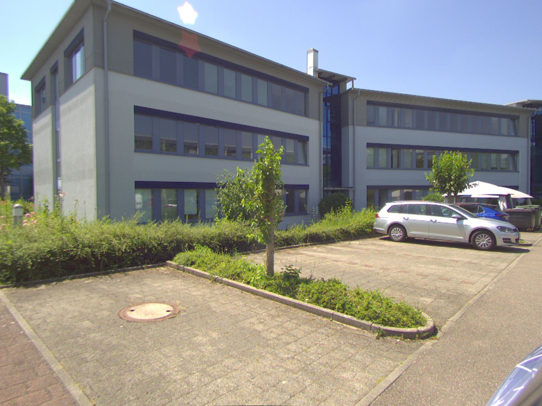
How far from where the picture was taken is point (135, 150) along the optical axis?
1453 centimetres

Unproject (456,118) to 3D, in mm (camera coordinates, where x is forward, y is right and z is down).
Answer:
(29726, 16034, -7045)

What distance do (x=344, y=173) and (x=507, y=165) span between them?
17.7 metres

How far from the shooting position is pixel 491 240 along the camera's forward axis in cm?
1073

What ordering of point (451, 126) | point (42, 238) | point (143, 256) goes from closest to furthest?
point (42, 238) → point (143, 256) → point (451, 126)

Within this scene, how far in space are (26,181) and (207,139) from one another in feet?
115

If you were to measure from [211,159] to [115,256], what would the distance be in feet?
37.3

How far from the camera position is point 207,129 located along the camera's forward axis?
17413mm

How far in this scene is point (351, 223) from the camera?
41.5 feet

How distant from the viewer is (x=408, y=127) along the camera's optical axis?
27.6m

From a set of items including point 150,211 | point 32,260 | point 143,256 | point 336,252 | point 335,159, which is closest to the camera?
point 32,260

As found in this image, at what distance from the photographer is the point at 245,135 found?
763 inches

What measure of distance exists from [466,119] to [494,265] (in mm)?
26663

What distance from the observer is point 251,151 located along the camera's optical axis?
1937 cm

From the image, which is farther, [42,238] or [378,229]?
[378,229]

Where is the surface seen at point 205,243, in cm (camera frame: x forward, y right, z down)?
(786, -154, 92)

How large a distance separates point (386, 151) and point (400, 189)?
10.6ft

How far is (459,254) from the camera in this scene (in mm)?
9505

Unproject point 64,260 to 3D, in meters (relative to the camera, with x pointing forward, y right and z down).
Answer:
(5.87, -3.68, 0.99)

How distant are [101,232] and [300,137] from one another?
1723 centimetres

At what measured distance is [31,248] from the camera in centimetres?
536

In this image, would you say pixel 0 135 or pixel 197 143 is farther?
pixel 0 135

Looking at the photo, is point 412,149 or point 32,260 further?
point 412,149
